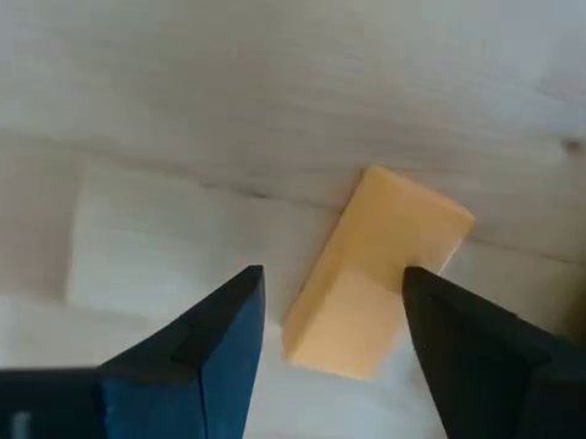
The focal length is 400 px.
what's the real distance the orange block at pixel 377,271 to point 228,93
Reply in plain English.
It comes to 6.2 cm.
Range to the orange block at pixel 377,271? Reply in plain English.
I'd estimate 11.1 cm.
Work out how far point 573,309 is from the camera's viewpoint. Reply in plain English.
Looks like 14.4 cm.
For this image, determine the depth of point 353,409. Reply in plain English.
It's 15.2 cm away.
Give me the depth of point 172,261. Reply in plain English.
Looks like 11.6 cm.
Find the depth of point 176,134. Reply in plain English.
10.1 cm, roughly.
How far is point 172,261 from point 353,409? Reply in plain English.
Looks like 9.3 cm.
